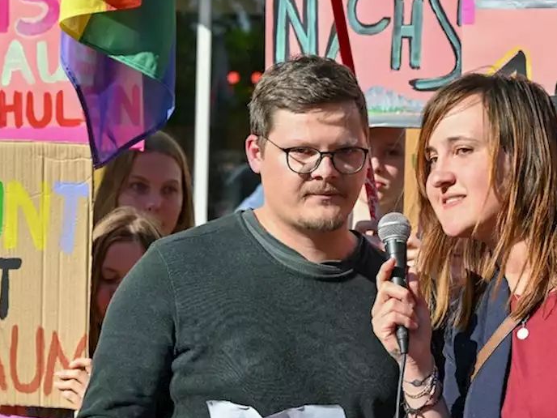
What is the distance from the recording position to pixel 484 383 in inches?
93.9

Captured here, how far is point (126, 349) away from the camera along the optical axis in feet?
8.23

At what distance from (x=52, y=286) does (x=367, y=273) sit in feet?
3.76

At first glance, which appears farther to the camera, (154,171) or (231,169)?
(231,169)

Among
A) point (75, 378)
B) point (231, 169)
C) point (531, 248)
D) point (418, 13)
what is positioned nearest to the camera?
point (531, 248)

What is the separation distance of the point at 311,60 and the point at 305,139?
18 cm

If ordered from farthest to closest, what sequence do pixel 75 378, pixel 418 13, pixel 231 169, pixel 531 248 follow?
1. pixel 231 169
2. pixel 418 13
3. pixel 75 378
4. pixel 531 248

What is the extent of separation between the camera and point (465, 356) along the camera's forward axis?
249 centimetres

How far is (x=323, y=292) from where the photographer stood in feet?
8.44

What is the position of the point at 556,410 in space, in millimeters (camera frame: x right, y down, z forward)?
(457, 331, 2289)

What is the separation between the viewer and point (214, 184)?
8.47 m

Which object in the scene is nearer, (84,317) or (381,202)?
(84,317)

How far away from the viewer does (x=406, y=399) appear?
2429mm

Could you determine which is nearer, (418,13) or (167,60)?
(167,60)

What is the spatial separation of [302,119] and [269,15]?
74.0 inches

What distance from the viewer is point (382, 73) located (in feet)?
14.2

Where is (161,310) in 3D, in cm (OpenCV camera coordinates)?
(-21, 18, 253)

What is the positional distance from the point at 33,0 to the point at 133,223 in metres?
0.79

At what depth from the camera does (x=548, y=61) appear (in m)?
3.81

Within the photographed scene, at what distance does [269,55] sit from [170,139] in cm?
64

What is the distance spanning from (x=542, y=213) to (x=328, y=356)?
47 cm

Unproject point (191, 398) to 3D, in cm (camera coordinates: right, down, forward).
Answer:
(-16, 34, 252)

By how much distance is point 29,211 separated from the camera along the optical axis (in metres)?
3.53
